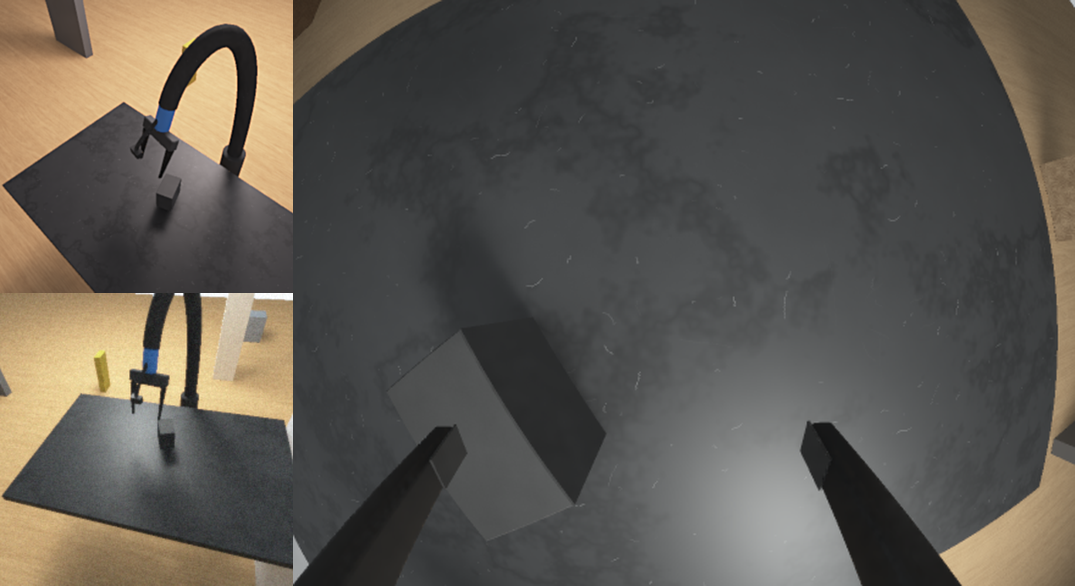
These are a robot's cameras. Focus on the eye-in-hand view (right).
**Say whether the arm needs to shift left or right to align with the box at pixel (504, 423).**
Left, that's it.

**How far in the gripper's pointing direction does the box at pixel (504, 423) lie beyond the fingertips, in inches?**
1.4 in forward.

